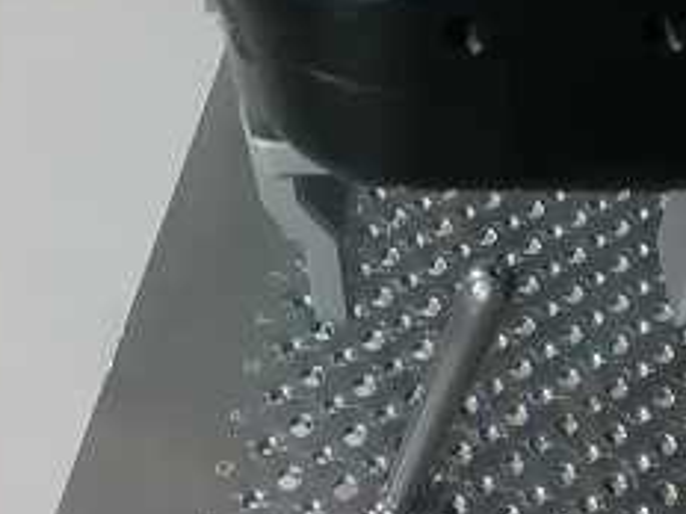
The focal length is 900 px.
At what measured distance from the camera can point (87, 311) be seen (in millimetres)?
356

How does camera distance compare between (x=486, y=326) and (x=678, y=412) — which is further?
(x=678, y=412)

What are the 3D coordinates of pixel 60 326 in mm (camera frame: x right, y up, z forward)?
(-104, -26, 352)

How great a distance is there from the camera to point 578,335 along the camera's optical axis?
14.45 inches

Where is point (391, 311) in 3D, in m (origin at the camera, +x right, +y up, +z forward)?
(0.020, -0.022, 0.362)

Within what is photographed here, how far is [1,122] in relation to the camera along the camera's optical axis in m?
0.40

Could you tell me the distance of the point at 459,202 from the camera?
0.40 meters

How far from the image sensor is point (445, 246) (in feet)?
1.25

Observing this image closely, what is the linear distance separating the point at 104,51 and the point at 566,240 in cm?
22.6

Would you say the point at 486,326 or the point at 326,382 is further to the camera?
the point at 326,382

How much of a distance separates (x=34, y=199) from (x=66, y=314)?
0.183 feet

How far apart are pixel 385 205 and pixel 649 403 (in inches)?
5.43

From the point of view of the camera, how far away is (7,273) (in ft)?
1.19

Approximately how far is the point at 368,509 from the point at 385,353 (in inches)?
2.42

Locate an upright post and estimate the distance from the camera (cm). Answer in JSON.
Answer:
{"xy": [442, 388], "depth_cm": 23.2}

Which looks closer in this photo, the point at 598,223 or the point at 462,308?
the point at 462,308

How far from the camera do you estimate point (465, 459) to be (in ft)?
1.11

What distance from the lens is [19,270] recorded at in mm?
364
